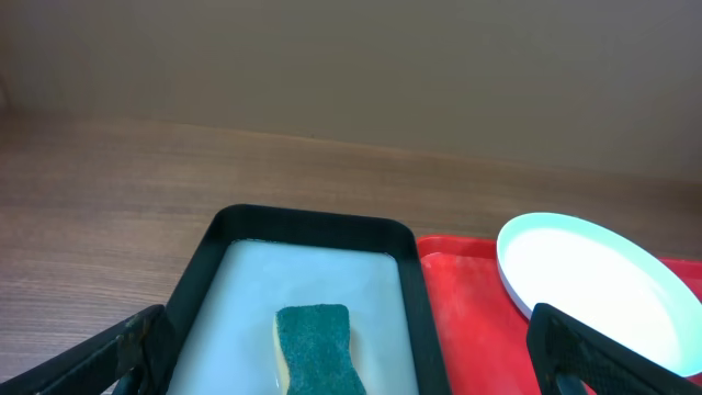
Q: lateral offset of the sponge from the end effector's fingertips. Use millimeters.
Left 28 millimeters

